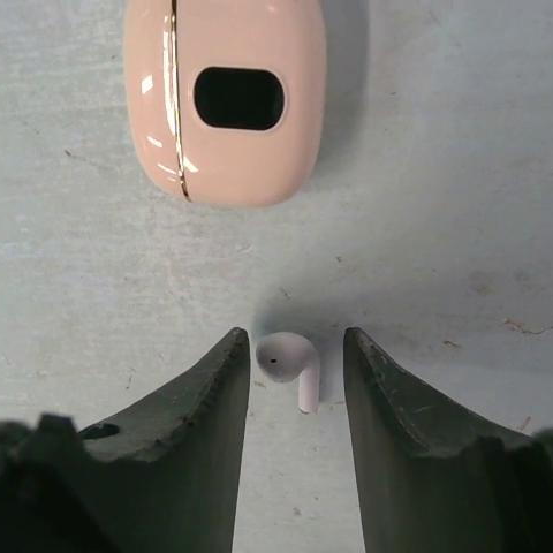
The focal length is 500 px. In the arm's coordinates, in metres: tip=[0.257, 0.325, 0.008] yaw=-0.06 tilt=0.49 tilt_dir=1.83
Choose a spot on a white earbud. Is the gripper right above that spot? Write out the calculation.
White earbud: pixel (288, 360)
Going straight down, the gripper lands at: (294, 335)
Error right in the picture ≈ -0.003 m
Error up in the picture ≈ -0.007 m
Picture right, in the arm's axes = (cos(yaw), sin(yaw)) = (cos(-0.06), sin(-0.06)) = (0.998, -0.060)
Picture up, in the arm's axes = (-sin(yaw), cos(yaw)) = (0.060, 0.998)
Move = error right * picture right + error up * picture up = -0.003 * (0.998, -0.060) + (-0.007) * (0.060, 0.998) = (-0.003, -0.007) m
New position = tip + move = (0.257, 0.325) + (-0.003, -0.007) = (0.254, 0.318) m
Length of the move = sqrt((-0.003)^2 + (-0.007)^2) = 0.008 m
Lined up (within 0.02 m)? 0.008 < 0.02, so yes
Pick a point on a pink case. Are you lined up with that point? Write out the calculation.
Pink case: pixel (225, 98)
Going straight down, the gripper lands at: (294, 335)
Error right in the picture ≈ -0.010 m
Error up in the picture ≈ 0.070 m
Picture right, in the arm's axes = (cos(yaw), sin(yaw)) = (cos(-0.06), sin(-0.06)) = (0.998, -0.060)
Picture up, in the arm's axes = (-sin(yaw), cos(yaw)) = (0.060, 0.998)
Move = error right * picture right + error up * picture up = -0.010 * (0.998, -0.060) + 0.070 * (0.060, 0.998) = (-0.006, 0.070) m
New position = tip + move = (0.257, 0.325) + (-0.006, 0.070) = (0.251, 0.395) m
Length of the move = sqrt((-0.006)^2 + 0.070^2) = 0.070 m
Lined up (within 0.02 m)? 0.070 >= 0.02, so no
